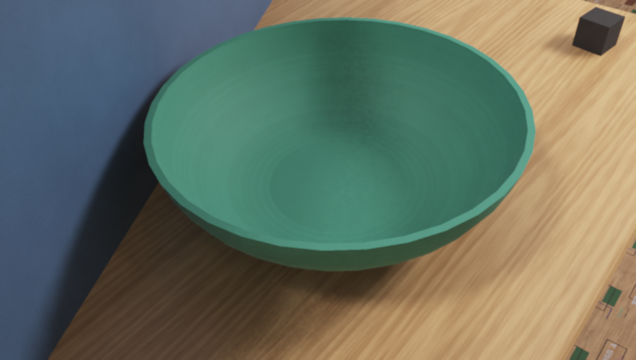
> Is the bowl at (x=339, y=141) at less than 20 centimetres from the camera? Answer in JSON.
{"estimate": false}
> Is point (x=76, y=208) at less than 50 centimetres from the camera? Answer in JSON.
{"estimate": true}
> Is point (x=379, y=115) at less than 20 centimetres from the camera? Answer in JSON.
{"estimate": false}
